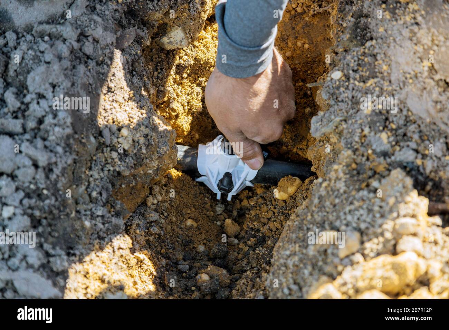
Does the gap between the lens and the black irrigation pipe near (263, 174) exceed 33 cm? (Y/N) Y
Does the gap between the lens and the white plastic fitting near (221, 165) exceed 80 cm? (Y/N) N
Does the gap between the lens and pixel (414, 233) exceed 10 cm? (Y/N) Y
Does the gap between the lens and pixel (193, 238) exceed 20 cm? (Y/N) Y
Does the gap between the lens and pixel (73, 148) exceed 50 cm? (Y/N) N
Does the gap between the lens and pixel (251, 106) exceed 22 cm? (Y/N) Y
